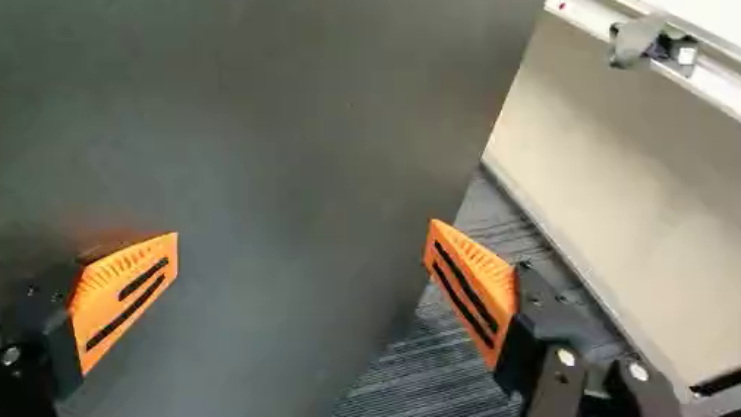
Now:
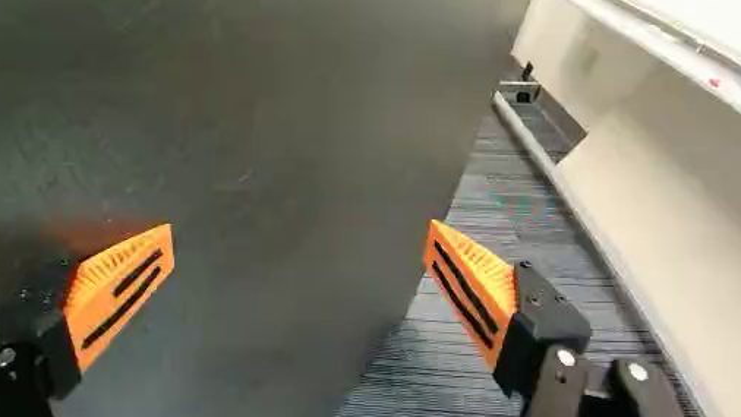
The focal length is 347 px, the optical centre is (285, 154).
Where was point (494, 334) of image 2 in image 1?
on the gripper
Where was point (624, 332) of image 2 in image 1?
[506, 216]
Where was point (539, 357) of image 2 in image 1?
on the gripper
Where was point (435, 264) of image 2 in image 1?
on the gripper
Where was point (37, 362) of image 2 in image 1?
on the gripper
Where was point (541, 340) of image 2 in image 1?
on the gripper
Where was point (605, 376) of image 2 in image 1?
on the gripper
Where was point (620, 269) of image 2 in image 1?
[495, 166]
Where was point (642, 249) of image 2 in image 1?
[509, 145]
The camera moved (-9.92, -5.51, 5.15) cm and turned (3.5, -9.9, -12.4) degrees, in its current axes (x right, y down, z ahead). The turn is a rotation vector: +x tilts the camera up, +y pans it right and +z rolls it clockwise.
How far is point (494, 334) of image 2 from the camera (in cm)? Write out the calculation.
Same point in image 1: it moves with the camera, so can't triangulate
Estimated depth ≈ 12.0 cm
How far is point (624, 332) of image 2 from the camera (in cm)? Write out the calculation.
Same point in image 1: (506, 216)
Lens distortion: too large to triangulate
Estimated depth ≈ 93.5 cm
